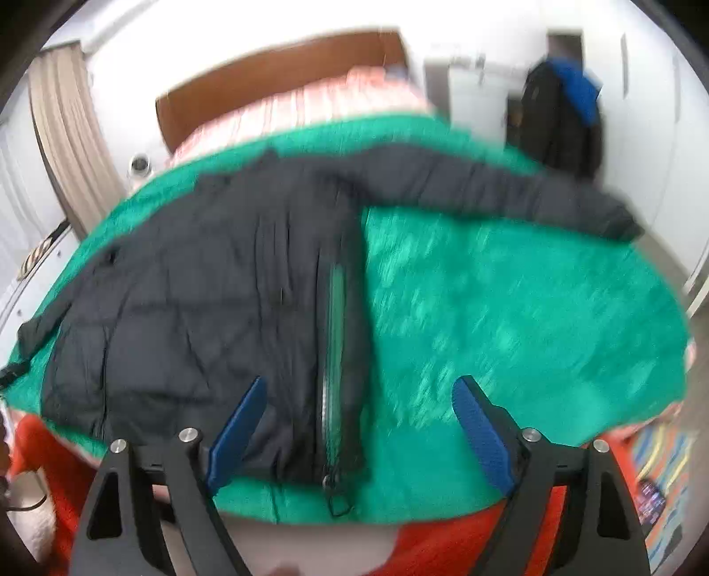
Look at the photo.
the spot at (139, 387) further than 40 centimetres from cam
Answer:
no
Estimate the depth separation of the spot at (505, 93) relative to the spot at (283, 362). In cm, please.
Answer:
About 100.7 centimetres.
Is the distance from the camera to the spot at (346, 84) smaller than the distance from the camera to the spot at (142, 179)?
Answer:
yes
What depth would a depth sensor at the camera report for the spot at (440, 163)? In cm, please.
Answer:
About 32.1 centimetres.
